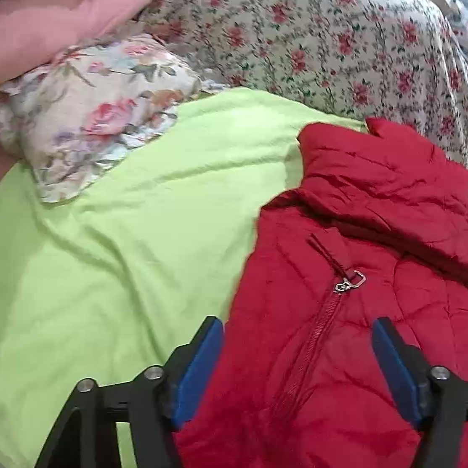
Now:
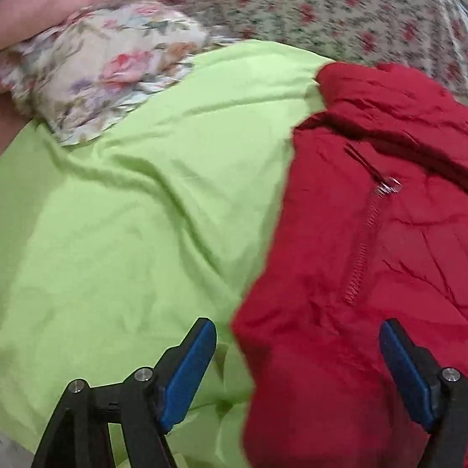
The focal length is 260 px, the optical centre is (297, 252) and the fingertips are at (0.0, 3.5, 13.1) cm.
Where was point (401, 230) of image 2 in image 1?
[352, 334]
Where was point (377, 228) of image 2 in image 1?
[326, 334]
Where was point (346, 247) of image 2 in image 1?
[288, 359]
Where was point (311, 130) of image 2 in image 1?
[279, 211]
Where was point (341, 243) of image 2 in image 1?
[284, 355]
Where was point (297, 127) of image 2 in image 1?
[265, 206]
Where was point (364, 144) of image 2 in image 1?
[331, 231]
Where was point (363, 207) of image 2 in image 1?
[315, 311]
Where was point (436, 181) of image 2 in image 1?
[407, 267]
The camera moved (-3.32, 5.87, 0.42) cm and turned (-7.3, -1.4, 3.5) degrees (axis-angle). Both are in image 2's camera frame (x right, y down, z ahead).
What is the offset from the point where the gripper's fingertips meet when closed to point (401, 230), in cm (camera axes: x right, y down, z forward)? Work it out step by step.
Match in image 1: (352, 334)
Lens distortion: too large to triangulate
Estimated depth ≈ 20.8 cm
Right of the camera ≈ 8.8 cm
Down from the camera ≈ -1.9 cm
Offset = (right, down, depth) - fingertips = (8.8, -1.9, 20.8) - (0.0, 3.5, 13.1) = (8.8, -5.4, 7.7) cm
Would closing now pinch that exact spot? no
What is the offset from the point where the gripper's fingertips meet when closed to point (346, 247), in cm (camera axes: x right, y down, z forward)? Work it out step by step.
Match in image 1: (288, 359)
Lens distortion: too large to triangulate
Estimated depth ≈ 17.6 cm
Right of the camera = (x - centre x) × depth / focal length = (346 - 297) × 17.6 / 260 = 3.3 cm
Down from the camera = (y - centre y) × depth / focal length = (247 - 252) × 17.6 / 260 = -0.3 cm
Offset = (right, down, depth) - fingertips = (3.3, -0.3, 17.6) - (0.0, 3.5, 13.1) = (3.3, -3.8, 4.5) cm
Would closing now pinch that exact spot? no
